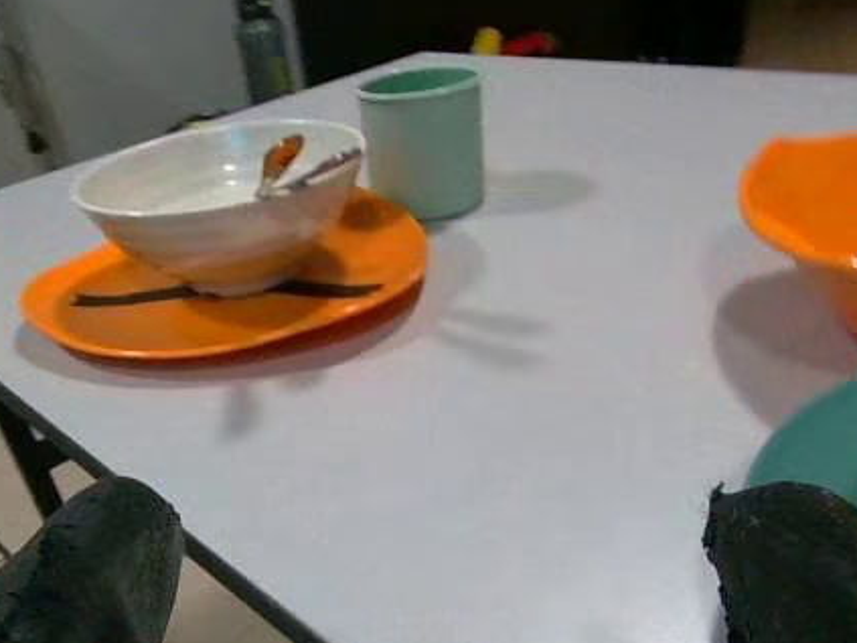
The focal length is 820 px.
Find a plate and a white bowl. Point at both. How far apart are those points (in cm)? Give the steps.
Plate: at (377, 244), depth ≈ 46.8 cm
White bowl: at (197, 232), depth ≈ 39.1 cm
Gap across the image ≈ 8.5 cm
Depth gap = 46.8 - 39.1 = 7.7 cm
Total distance = √(gap across the image² + depth gap²) = √(8.5² + 7.7²) = 11.5 cm
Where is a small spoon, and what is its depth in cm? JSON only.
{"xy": [282, 153], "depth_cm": 44.4}
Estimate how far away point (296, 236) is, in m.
0.412
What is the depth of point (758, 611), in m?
0.086
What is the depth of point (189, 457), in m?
0.343
